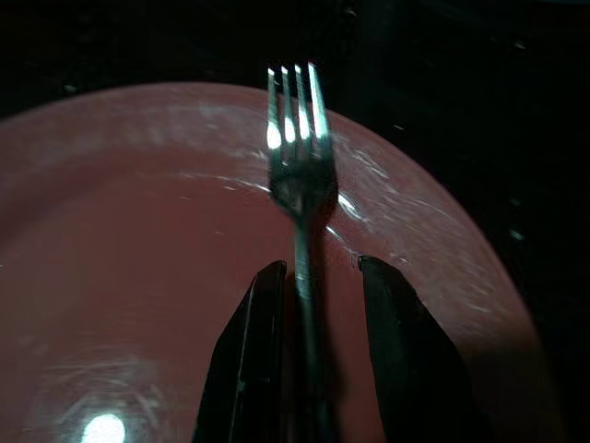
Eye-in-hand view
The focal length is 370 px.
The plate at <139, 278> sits 113 millimetres from the camera.
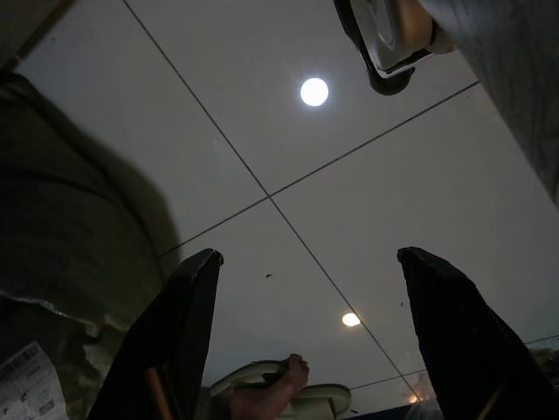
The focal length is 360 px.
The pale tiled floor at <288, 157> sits 608 millimetres from the camera.
